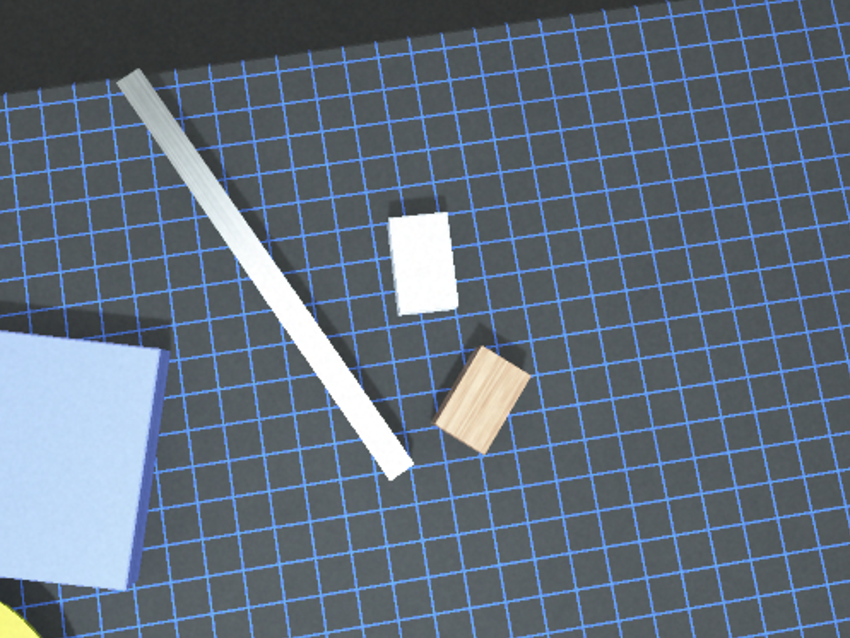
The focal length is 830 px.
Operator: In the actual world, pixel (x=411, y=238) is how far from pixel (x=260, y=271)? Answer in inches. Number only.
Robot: 2.8
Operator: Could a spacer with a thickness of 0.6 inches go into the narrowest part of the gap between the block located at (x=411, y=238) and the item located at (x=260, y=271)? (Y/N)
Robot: Y
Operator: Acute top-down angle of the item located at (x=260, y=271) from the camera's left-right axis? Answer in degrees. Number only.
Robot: 55
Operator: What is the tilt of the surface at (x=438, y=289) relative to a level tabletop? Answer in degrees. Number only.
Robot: 0
